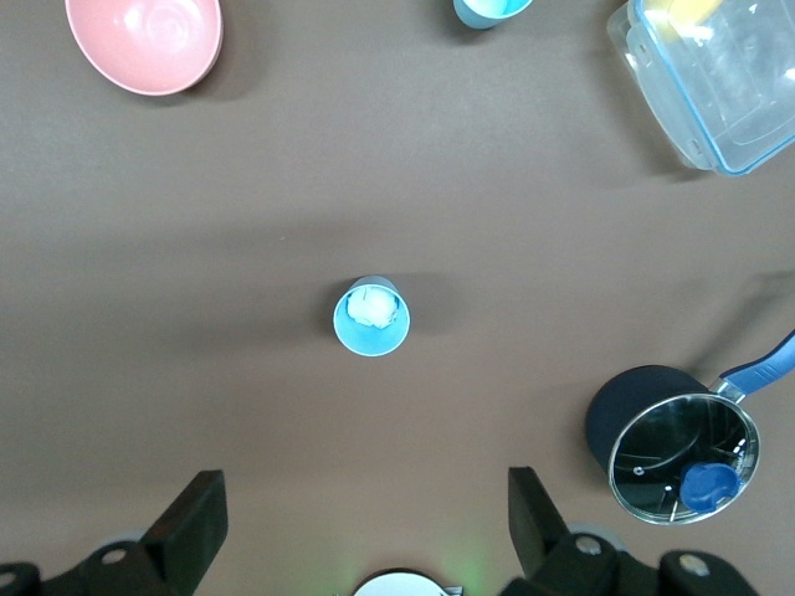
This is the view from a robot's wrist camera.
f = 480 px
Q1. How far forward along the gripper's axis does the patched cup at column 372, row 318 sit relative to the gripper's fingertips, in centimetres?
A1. 37.6

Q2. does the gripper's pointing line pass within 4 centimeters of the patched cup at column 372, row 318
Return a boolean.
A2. true

